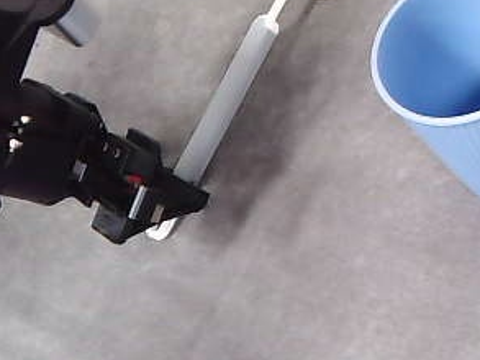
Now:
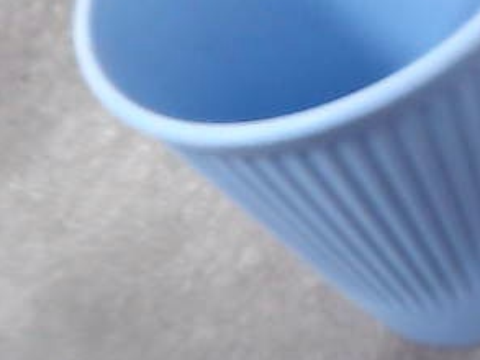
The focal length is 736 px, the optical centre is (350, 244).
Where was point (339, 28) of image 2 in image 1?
[454, 59]
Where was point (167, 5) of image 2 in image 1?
[397, 65]
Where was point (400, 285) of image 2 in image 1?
out of view
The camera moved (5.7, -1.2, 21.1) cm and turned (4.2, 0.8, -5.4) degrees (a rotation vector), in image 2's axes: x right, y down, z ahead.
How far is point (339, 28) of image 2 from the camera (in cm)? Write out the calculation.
Same point in image 1: (454, 59)
Lens distortion: small
Corrected for the turn = (454, 59) rotated by (-4.2, -0.8, 5.4) degrees = (456, 126)
Parallax in x = 456 - 339 = 117 px
Pixels from centre = 456 - 350 = 106 px
Depth = (focal length * move right - pixels from centre * move ahead) / parallax = (736 * 5.7 - 106 * 21.1) / 117 = (4195.2 - 2236.6) / 117 = 1958.6 / 117 = 16.7 cm
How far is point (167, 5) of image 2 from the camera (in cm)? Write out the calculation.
Same point in image 1: (397, 65)
Lens distortion: small
Corrected for the turn = (397, 65) rotated by (-4.2, -0.8, 5.4) degrees = (400, 126)
Parallax in x = 400 - 167 = 233 px
Pixels from centre = 400 - 350 = 50 px
Depth = (focal length * move right - pixels from centre * move ahead) / parallax = (736 * 5.7 - 50 * 21.1) / 233 = (4195.2 - 1055) / 233 = 3140.2 / 233 = 13.5 cm
